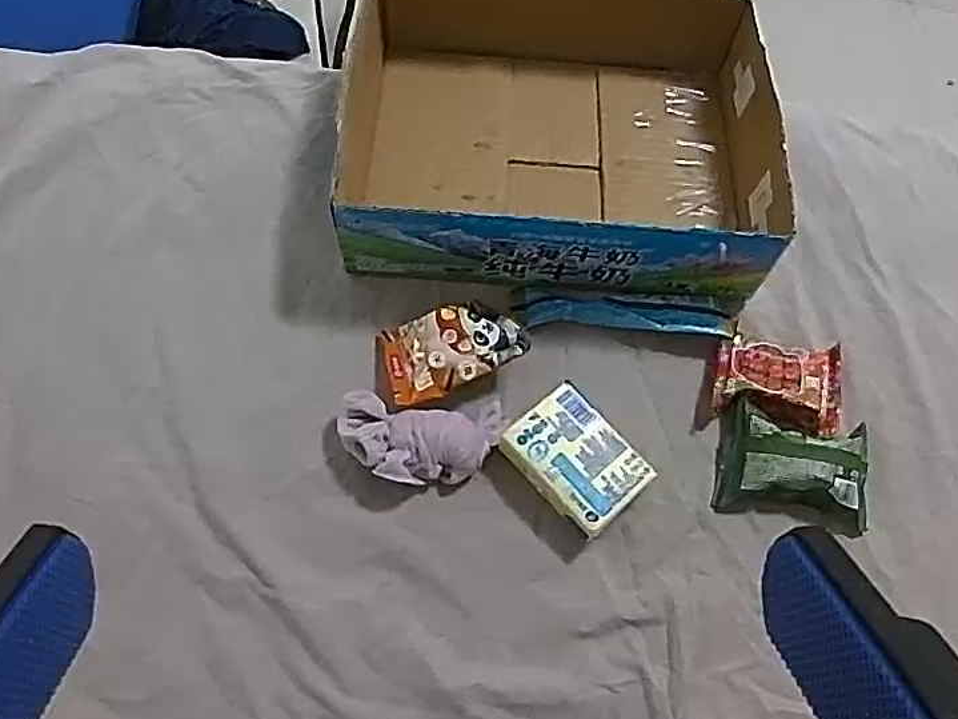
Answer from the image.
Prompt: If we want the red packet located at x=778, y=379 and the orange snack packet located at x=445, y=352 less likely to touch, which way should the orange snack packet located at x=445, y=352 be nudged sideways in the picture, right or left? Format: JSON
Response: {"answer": "left"}

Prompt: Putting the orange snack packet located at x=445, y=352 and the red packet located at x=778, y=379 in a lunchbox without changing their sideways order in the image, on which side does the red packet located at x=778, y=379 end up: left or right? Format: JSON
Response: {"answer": "right"}

